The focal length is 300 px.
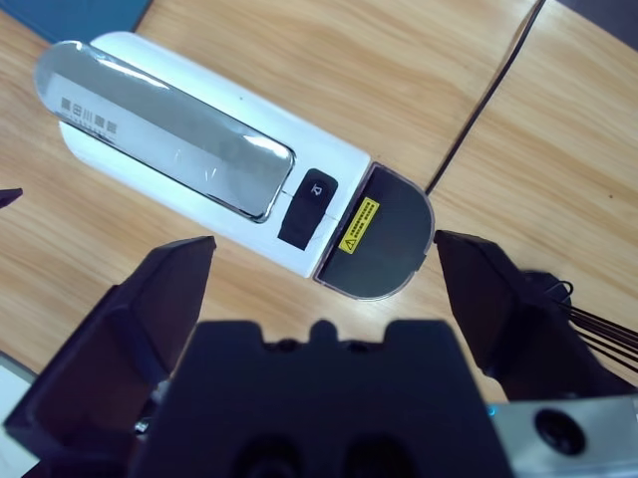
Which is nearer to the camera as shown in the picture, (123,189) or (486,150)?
(486,150)

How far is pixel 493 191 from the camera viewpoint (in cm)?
38.0

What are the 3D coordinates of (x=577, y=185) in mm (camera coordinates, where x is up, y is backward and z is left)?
(85, -373, -320)

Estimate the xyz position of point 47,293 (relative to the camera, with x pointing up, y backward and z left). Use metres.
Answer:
(-0.061, -0.429, 0.413)

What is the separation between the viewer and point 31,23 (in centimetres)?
37.7

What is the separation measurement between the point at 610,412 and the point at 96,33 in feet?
1.89

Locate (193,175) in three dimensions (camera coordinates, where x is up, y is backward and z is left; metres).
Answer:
(0.046, -0.180, 0.081)

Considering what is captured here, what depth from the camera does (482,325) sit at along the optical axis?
8.9 cm

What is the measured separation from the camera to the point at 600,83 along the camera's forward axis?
1.164 ft

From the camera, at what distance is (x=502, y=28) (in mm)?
354

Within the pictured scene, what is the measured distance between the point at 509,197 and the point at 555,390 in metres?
0.38

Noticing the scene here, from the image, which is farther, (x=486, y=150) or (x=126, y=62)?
(x=486, y=150)

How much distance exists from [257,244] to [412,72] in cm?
31.7

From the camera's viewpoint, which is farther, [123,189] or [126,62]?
[123,189]

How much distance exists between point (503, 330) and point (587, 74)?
18.08 inches

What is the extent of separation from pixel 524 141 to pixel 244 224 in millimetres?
372

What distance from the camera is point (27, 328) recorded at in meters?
0.44

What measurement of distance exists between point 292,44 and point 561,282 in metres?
0.45

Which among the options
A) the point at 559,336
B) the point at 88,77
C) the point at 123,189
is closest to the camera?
the point at 559,336

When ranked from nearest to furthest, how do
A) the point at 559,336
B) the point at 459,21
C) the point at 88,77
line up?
the point at 559,336, the point at 88,77, the point at 459,21

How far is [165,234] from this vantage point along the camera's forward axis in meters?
0.41

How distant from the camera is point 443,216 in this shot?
387mm

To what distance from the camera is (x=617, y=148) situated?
1.193 ft
